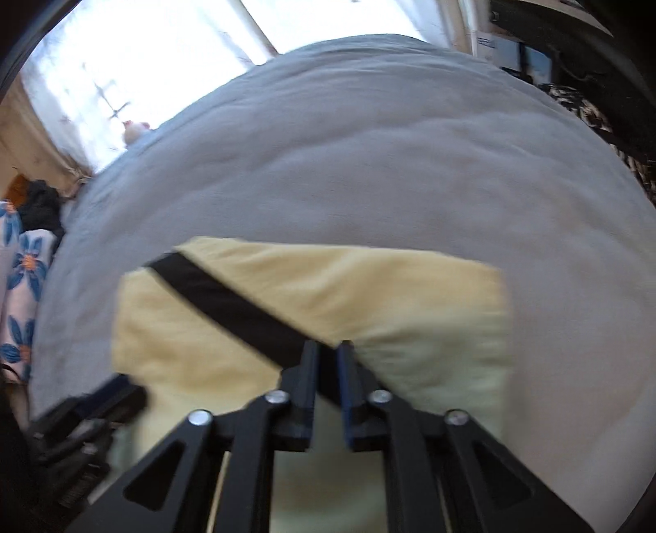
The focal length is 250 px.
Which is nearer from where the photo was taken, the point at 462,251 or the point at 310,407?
the point at 310,407

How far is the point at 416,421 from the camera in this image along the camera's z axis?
6.2cm

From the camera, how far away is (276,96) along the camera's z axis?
1.137 feet

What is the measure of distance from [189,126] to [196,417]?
59.3 cm

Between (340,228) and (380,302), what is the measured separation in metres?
0.079

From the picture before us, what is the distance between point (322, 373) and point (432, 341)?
0.051 metres

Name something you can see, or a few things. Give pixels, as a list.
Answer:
- bright window (163, 61)

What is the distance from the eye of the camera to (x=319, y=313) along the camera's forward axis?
118 mm

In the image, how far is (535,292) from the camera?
0.116 m

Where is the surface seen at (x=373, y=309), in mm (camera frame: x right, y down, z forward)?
(21, 13, 113)

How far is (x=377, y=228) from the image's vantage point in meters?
0.167

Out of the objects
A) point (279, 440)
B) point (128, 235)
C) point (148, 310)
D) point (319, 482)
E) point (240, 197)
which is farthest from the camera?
point (128, 235)

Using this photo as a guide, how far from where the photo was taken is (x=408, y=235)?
0.520ft

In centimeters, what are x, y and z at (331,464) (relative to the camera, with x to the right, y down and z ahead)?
(0.1, 8.6, 9.3)

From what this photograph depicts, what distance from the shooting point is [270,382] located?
0.371ft

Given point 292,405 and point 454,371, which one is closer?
point 292,405

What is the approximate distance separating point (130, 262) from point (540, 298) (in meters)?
0.403

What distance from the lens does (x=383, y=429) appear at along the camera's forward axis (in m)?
0.065
